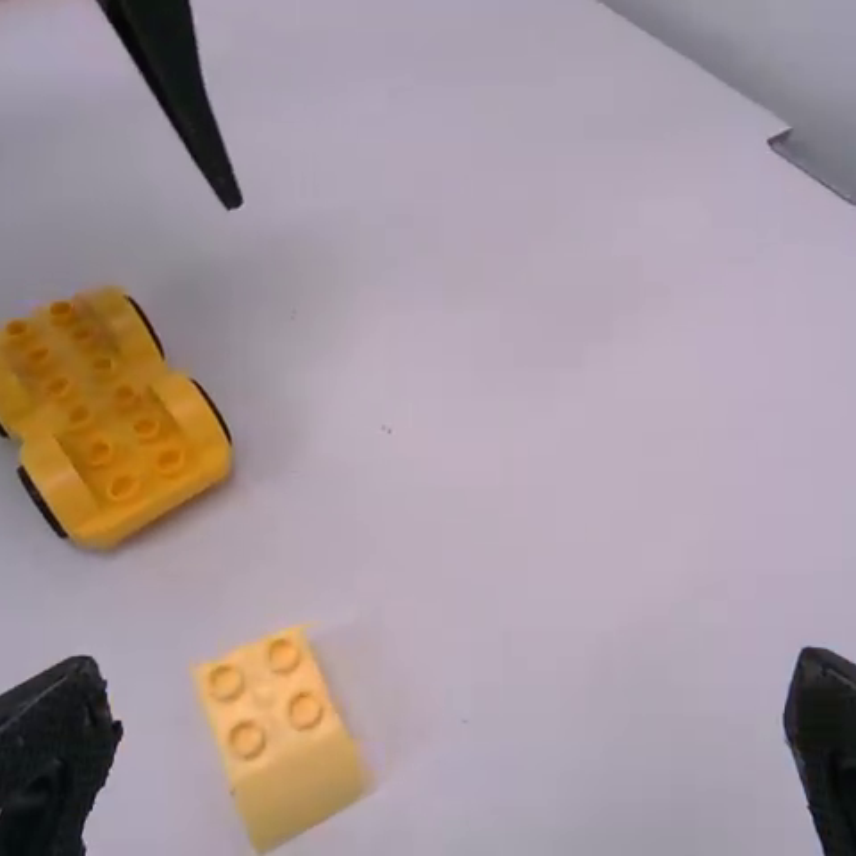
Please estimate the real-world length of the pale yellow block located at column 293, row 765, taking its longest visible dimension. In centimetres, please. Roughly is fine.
5 cm

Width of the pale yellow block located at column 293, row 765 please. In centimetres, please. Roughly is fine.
3 cm

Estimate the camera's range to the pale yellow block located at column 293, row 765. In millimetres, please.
177 mm

